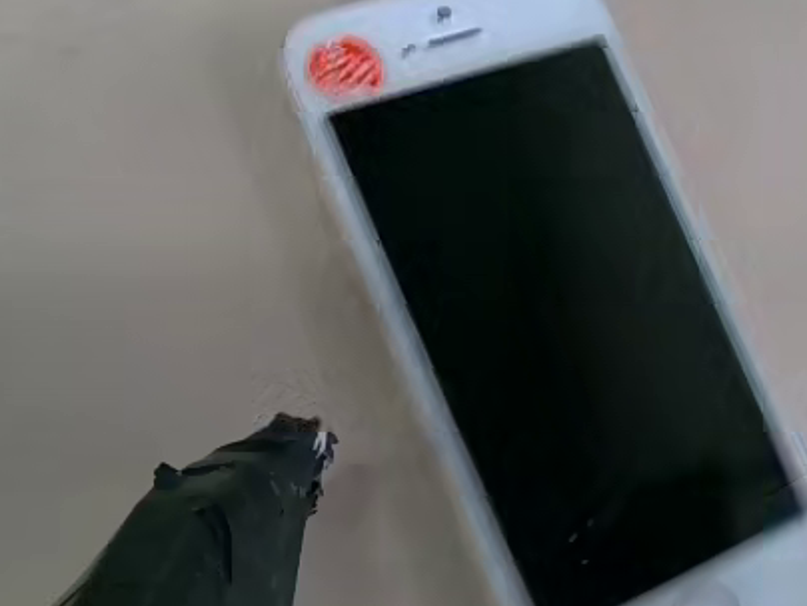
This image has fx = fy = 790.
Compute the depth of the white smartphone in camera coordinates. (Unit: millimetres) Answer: ~111 mm
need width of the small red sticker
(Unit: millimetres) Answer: ~11 mm
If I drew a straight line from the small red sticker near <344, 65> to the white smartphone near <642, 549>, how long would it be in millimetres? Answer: ~84 mm
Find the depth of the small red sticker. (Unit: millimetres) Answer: ~118 mm
